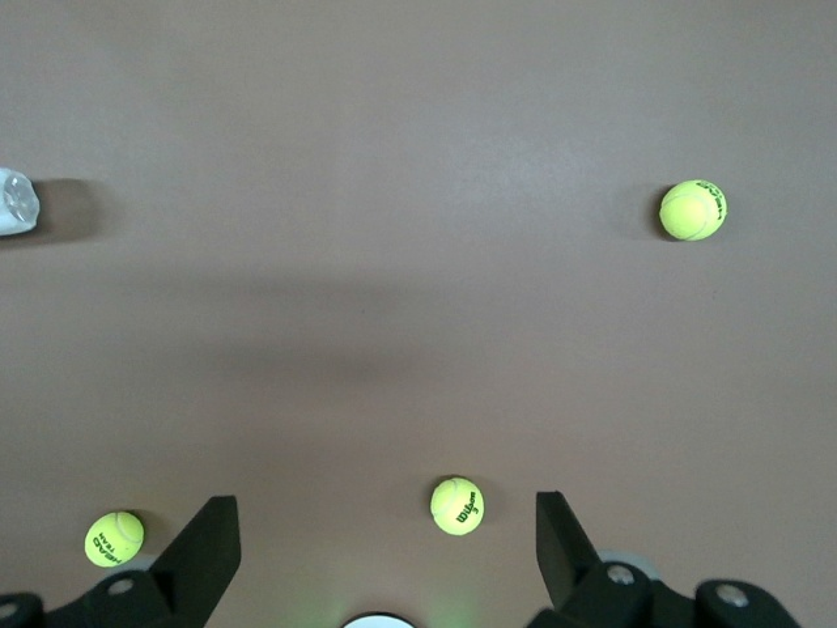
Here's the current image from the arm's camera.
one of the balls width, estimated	6.9 centimeters.
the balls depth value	62.4 centimeters.
